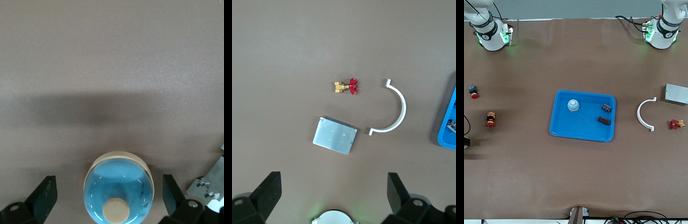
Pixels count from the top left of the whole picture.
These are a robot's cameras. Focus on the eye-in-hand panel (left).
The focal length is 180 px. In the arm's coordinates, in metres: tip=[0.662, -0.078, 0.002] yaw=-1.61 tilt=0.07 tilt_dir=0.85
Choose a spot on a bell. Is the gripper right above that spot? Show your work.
Bell: at (119, 191)
Where the gripper would land: (109, 178)
Gap right in the picture ≈ 0.010 m
Gap up in the picture ≈ 0.002 m
Picture right, in the arm's axes = (cos(yaw), sin(yaw)) = (cos(-1.61), sin(-1.61)) = (-0.039, -0.999)
Picture up, in the arm's axes = (-sin(yaw), cos(yaw)) = (0.999, -0.039)
Move = gap right * picture right + gap up * picture up = 0.010 * (-0.039, -0.999) + 0.002 * (0.999, -0.039) = (0.002, -0.010) m
New position = tip + move = (0.662, -0.078) + (0.002, -0.010) = (0.664, -0.088) m
Distance to move = sqrt(0.002^2 + (-0.010)^2) = 0.010 m
Lined up (within 0.02 m)? 0.010 < 0.02, so yes
